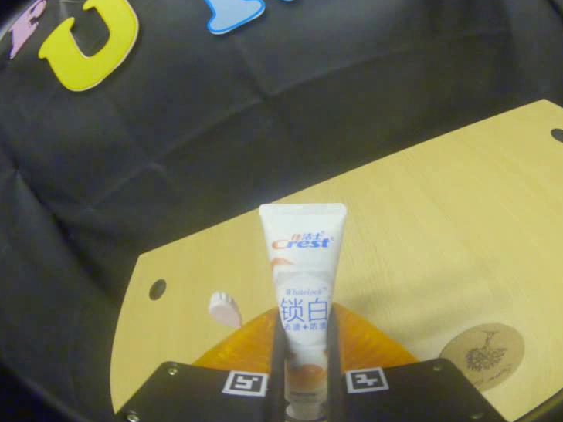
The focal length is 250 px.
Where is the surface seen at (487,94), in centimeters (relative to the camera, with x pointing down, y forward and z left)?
(-31.4, 38.0, -46.5)

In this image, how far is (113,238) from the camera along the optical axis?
2.256 ft

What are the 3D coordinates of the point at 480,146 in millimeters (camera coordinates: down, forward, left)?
(-135, 333, -346)

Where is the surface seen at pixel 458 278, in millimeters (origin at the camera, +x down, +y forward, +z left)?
(79, 214, -187)

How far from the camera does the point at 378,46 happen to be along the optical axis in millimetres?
350

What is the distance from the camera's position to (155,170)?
21.78 inches

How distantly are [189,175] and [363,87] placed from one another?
431 mm

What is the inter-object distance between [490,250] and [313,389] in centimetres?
24.7

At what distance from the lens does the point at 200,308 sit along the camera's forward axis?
1.154 feet

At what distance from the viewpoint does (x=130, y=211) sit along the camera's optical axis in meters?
0.634

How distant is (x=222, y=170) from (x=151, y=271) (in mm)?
309

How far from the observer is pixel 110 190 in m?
0.584

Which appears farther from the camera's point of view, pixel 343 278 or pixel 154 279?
pixel 154 279

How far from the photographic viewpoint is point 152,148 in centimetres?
51.1

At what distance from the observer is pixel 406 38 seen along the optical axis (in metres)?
0.328

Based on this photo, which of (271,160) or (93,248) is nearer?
(271,160)

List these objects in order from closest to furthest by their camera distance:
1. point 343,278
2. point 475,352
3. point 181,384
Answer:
1. point 181,384
2. point 475,352
3. point 343,278

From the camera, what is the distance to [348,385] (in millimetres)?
61

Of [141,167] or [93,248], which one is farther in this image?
[93,248]

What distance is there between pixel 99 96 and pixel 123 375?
65.2 cm

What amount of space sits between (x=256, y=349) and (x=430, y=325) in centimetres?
19.4

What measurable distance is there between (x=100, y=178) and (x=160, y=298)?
1.357 ft

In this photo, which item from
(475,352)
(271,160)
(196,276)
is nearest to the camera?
(475,352)
